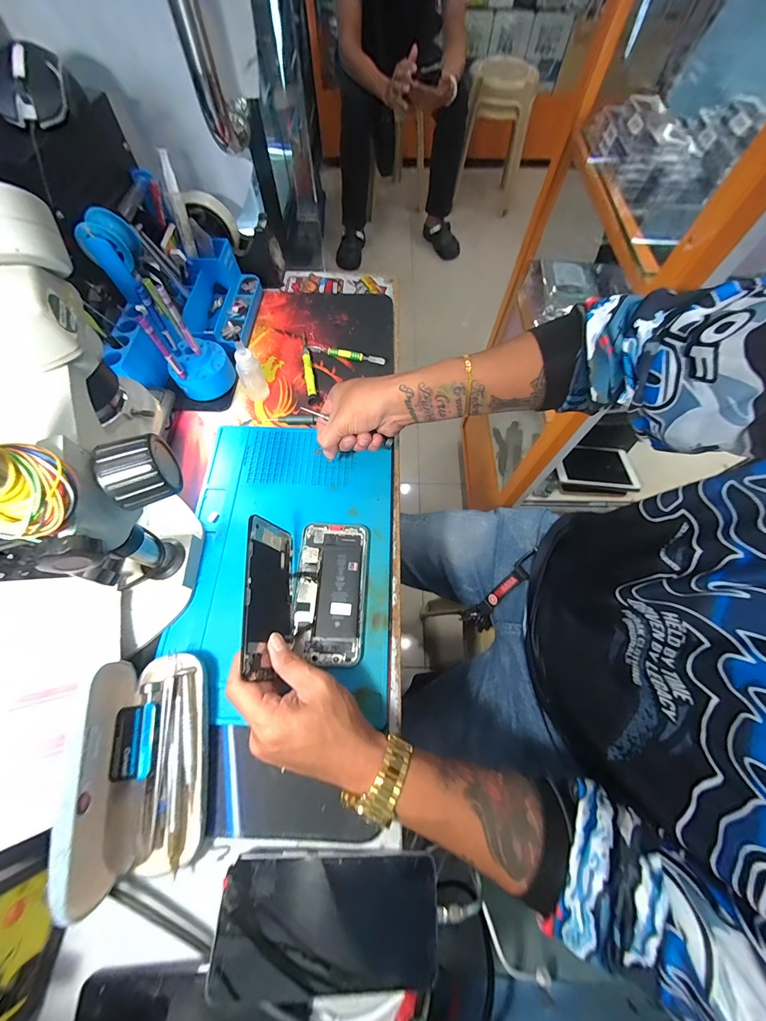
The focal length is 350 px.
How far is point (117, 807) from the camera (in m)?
0.252
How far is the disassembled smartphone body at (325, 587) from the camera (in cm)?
37.6
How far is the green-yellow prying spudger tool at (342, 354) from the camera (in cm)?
51.8
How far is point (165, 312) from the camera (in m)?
0.385
